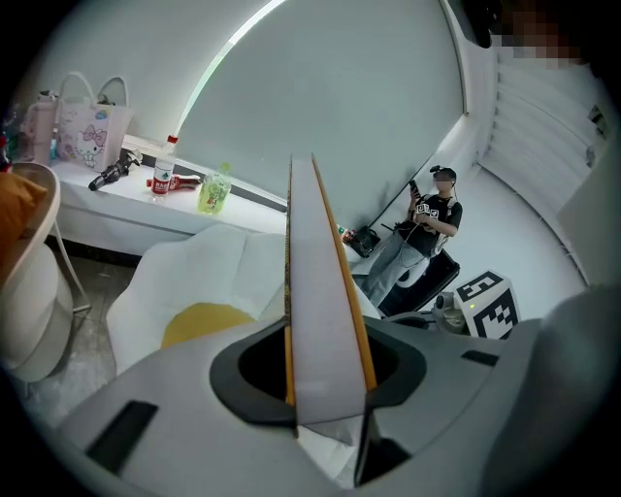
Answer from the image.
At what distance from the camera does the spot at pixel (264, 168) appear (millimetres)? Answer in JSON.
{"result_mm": 624}
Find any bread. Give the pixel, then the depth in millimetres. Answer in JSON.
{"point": null, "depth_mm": null}
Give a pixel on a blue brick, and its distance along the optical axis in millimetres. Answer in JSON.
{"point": null, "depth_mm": null}
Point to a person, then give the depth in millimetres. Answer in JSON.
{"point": [427, 234], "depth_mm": 957}
